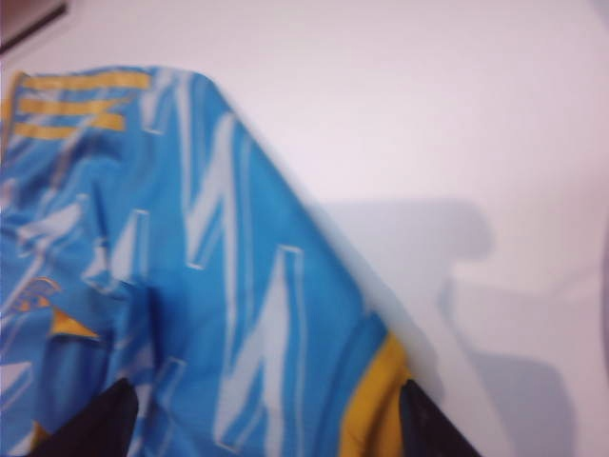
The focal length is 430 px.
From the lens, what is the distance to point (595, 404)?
0.144 meters

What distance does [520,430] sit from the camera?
15.3 cm

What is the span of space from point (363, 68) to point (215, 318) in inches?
5.73

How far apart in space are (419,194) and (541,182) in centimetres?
4.7

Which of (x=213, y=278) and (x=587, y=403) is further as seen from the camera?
(x=213, y=278)

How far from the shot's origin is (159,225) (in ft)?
0.830

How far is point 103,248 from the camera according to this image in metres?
0.269

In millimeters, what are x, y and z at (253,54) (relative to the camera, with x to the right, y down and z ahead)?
(-33, -100, 253)

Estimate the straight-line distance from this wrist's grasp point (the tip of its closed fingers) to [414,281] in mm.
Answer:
102

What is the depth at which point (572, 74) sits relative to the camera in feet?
0.553

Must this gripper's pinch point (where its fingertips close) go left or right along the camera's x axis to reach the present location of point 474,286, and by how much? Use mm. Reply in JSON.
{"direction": "right", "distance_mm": 73}

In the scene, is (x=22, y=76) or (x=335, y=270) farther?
(x=22, y=76)

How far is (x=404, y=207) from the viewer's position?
0.190 metres

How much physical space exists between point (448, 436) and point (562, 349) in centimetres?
9.7

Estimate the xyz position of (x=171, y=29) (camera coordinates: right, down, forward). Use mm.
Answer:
(-94, -134, 295)

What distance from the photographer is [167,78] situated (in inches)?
10.92

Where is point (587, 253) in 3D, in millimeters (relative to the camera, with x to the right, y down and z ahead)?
(98, 9, 154)

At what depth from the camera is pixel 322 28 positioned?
0.765 ft

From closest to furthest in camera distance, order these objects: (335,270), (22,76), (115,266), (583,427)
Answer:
(583,427)
(335,270)
(115,266)
(22,76)

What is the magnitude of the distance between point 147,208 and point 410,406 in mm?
211

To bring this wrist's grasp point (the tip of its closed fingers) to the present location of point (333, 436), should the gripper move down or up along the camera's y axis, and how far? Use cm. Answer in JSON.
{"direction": "down", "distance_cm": 4.6}

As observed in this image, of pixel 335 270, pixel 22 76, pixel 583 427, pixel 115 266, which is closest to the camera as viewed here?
pixel 583 427

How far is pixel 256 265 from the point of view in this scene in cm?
21.3

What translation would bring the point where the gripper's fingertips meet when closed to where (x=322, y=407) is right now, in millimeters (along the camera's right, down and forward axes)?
(14, 36, 82)

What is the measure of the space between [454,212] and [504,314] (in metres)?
0.044

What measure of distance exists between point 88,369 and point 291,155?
16.0 cm

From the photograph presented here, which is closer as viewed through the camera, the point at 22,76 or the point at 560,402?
the point at 560,402
